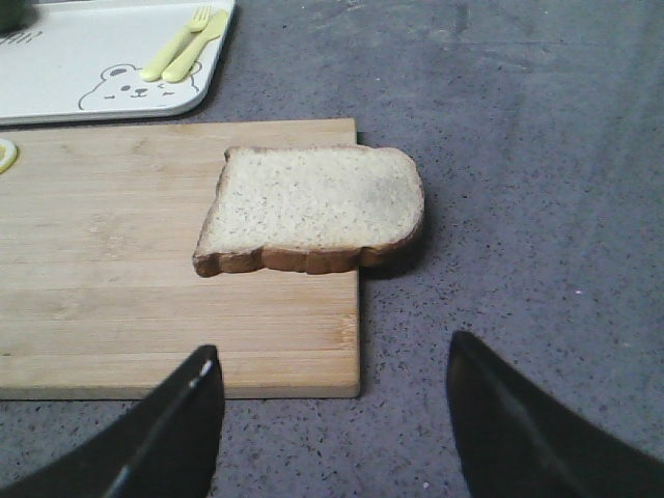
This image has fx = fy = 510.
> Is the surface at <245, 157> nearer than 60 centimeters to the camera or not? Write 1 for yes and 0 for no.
1
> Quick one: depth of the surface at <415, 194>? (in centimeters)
32.5 centimeters
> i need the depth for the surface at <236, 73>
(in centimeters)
52.1 centimeters
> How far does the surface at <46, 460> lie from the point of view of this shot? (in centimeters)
25.7 centimeters
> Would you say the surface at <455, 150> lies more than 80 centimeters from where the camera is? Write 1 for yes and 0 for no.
0
